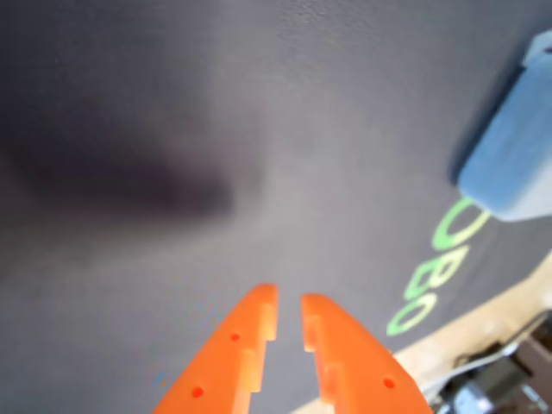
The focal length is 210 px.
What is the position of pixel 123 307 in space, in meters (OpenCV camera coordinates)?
(-0.092, 0.063, 0.133)

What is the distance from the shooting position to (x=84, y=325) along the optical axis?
13.0 centimetres

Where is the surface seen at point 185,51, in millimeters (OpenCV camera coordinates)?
(-34, -63, 85)

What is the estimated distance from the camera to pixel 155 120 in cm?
9.3

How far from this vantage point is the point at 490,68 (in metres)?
0.136

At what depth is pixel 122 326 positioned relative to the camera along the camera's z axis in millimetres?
140

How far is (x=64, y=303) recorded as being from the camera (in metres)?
0.119

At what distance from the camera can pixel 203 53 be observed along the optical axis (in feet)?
0.286

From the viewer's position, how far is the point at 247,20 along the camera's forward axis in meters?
0.086

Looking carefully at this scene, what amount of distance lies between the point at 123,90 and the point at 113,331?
5.79 inches

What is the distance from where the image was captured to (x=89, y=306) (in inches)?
4.92

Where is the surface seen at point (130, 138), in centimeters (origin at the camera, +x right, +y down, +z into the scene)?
(-6.1, -3.0, 9.3)

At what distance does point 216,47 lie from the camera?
0.287 feet
